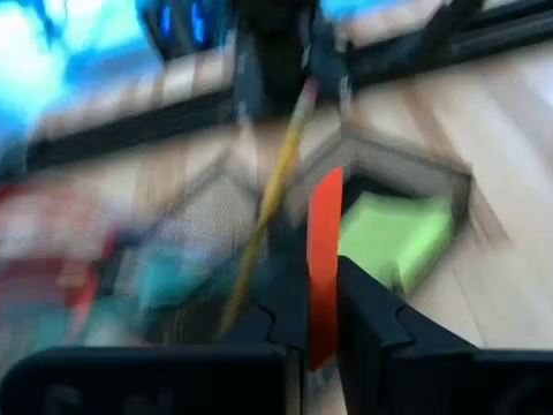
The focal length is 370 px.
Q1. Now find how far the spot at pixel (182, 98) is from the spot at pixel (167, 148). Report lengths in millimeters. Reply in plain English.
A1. A string stretched from the spot at pixel (167, 148) to the spot at pixel (182, 98) would measure 82 millimeters.

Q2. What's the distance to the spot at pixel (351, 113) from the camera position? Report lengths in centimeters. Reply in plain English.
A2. The distance between the lens and the spot at pixel (351, 113) is 37.6 centimeters.

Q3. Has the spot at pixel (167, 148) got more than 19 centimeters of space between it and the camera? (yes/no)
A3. Yes

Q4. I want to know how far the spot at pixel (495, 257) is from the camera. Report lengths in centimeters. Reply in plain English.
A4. The range from the camera to the spot at pixel (495, 257) is 23.9 centimeters.

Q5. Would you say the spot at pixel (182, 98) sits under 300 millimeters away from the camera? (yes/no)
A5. No

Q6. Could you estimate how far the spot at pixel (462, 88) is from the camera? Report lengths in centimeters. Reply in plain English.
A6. The spot at pixel (462, 88) sits 35.7 centimeters from the camera.

